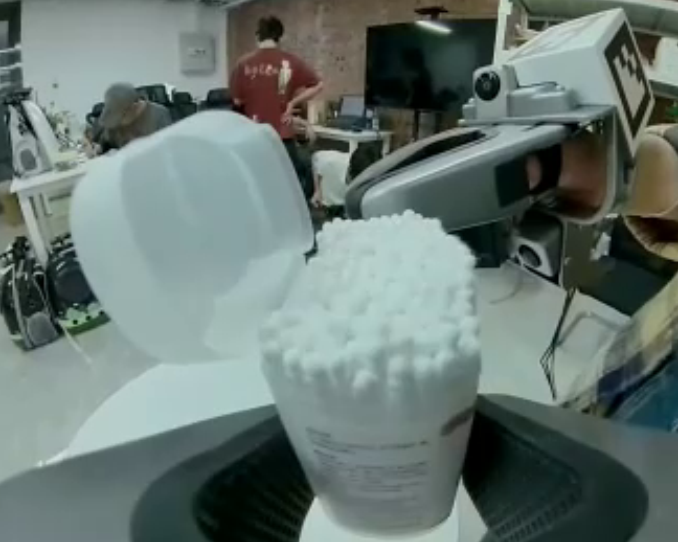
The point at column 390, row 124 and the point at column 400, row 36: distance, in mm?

864 millimetres

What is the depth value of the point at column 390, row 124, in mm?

2867 millimetres

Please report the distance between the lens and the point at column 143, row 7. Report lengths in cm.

325.4 centimetres

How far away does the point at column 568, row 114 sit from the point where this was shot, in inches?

4.6 inches

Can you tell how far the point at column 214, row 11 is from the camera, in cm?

396.8 centimetres

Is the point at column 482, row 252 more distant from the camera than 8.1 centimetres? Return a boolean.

true

